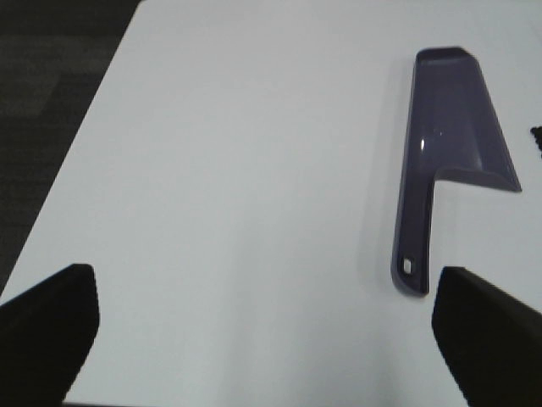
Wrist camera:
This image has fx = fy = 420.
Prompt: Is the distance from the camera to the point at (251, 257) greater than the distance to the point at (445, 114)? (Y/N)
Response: N

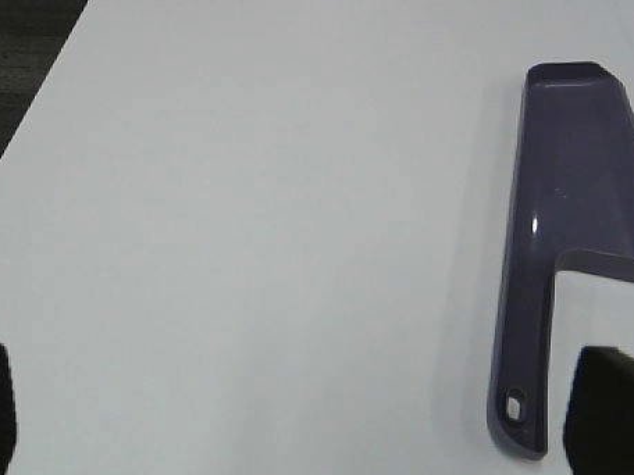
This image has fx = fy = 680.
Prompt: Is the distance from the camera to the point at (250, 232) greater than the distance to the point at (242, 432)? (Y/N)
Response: Y

